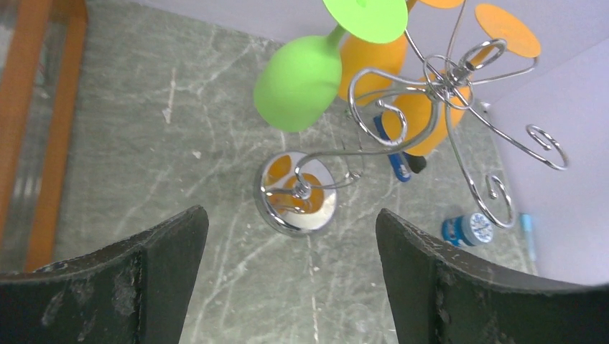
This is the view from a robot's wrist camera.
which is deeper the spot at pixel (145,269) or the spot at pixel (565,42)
spot at pixel (565,42)

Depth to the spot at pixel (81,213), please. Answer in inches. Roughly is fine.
15

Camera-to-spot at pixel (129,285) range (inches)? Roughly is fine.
3

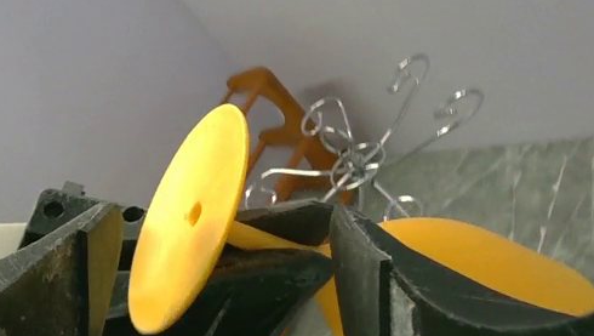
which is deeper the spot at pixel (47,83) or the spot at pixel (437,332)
spot at pixel (47,83)

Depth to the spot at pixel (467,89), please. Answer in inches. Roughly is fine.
32

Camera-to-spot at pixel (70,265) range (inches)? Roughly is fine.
4

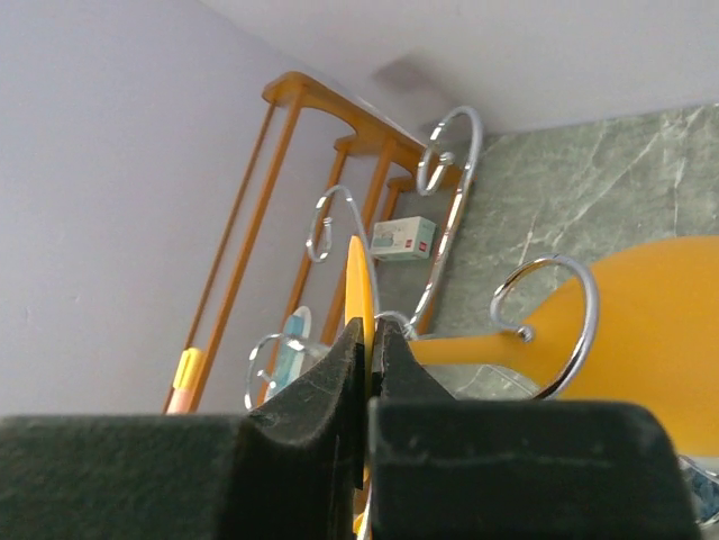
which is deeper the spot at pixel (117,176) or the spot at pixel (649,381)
spot at pixel (117,176)

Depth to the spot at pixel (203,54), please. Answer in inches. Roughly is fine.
26

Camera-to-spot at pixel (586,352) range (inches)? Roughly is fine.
5

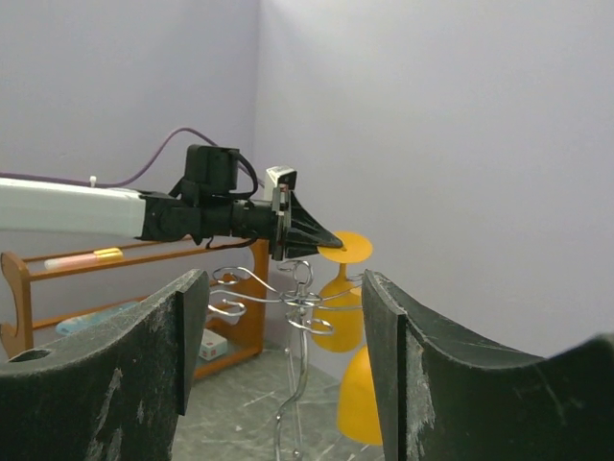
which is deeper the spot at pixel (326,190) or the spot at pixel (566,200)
spot at pixel (326,190)

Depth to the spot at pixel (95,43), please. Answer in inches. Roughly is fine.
30

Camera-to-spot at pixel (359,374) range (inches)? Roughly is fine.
19

